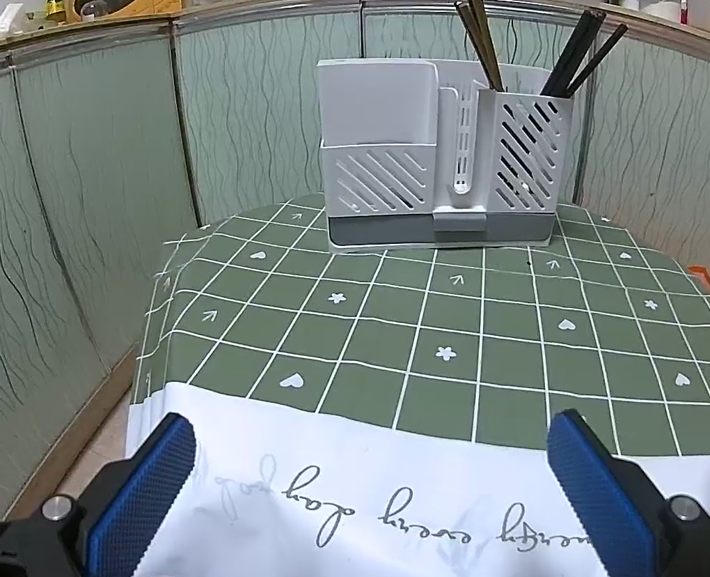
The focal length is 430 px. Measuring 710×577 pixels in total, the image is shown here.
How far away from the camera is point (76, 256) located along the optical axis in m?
0.67

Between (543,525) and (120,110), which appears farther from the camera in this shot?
(120,110)

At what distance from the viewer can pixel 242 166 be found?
0.95 meters

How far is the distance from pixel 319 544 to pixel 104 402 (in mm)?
791

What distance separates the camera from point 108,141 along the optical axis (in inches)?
27.86

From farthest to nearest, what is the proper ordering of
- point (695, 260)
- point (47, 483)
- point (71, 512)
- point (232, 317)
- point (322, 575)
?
point (695, 260)
point (47, 483)
point (232, 317)
point (322, 575)
point (71, 512)

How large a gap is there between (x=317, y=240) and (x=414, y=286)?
0.13m

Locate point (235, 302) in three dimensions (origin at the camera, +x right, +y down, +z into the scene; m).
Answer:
(-0.102, 0.011, 0.356)

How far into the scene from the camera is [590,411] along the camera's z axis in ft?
0.80

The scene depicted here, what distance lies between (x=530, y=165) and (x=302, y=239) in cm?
24.4

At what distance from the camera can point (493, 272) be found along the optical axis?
384mm

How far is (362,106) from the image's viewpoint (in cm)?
36.0

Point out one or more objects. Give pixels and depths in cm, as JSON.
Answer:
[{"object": "utensil holder", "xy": [442, 164], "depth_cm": 37.9}]

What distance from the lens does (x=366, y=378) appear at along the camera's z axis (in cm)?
28.0

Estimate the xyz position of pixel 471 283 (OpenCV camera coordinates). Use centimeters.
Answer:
(10.4, -0.5, 37.1)

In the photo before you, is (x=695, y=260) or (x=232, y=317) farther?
(x=695, y=260)

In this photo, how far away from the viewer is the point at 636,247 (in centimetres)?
42.6

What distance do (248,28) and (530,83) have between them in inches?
25.37
